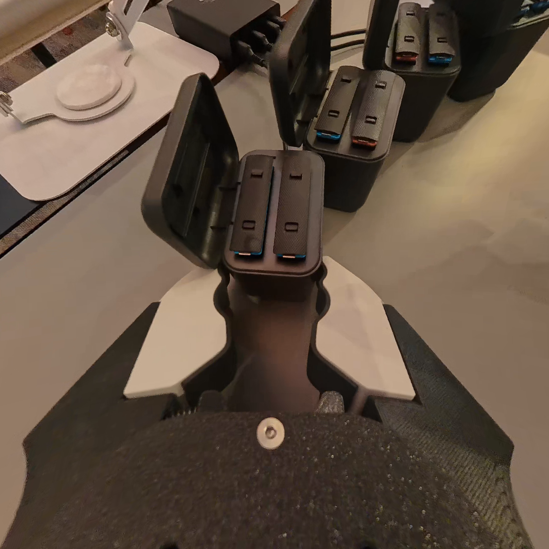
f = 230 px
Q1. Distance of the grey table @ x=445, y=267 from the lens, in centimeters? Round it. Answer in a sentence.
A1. Seen from the camera, the grey table @ x=445, y=267 lies at a depth of 15 centimeters.

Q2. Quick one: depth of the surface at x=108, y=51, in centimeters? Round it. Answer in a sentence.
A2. The z-distance from the camera to the surface at x=108, y=51 is 25 centimeters.

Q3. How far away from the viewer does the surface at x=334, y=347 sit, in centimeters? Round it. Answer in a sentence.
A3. The surface at x=334, y=347 lies at roughly 7 centimeters from the camera.

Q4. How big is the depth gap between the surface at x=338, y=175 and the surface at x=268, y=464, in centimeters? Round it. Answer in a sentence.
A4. Relative to the surface at x=268, y=464, the surface at x=338, y=175 is further back by 10 centimeters.

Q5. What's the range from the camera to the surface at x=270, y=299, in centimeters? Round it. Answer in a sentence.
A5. The surface at x=270, y=299 is at a depth of 15 centimeters.

